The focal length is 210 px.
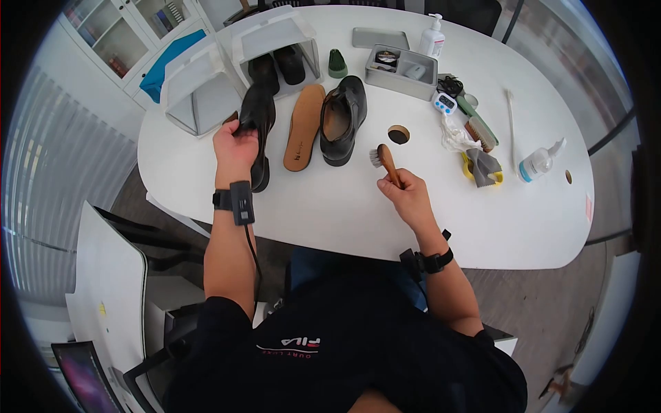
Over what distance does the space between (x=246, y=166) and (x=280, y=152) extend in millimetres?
172

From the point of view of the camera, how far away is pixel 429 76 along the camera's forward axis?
0.565 metres

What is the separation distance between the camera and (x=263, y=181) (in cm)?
46.9

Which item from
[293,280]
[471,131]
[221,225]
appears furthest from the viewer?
[293,280]

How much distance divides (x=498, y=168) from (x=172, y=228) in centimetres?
186.9

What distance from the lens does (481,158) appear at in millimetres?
445

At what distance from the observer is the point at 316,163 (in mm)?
516

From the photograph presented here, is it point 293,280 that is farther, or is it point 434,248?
point 293,280

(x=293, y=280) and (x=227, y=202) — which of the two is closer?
(x=227, y=202)

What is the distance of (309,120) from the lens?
54.7 cm

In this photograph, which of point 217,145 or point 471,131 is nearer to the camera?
point 217,145

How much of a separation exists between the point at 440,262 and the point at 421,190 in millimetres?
141

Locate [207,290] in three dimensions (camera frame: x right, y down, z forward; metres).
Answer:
(-0.207, 0.161, 0.310)

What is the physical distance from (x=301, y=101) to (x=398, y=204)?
411 mm

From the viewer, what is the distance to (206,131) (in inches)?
23.21

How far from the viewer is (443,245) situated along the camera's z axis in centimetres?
34.3

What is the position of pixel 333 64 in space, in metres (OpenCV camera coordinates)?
(0.030, -0.420, 0.561)

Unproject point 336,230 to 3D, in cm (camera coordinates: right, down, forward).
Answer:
(2.6, 6.6, 45.3)

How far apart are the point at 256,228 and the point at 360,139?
336 millimetres

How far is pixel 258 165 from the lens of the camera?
0.436 metres

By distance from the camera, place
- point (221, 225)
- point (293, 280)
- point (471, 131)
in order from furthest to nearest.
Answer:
point (293, 280)
point (471, 131)
point (221, 225)

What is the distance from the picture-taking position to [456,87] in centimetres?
53.0

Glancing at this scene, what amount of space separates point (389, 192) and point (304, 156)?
0.238m
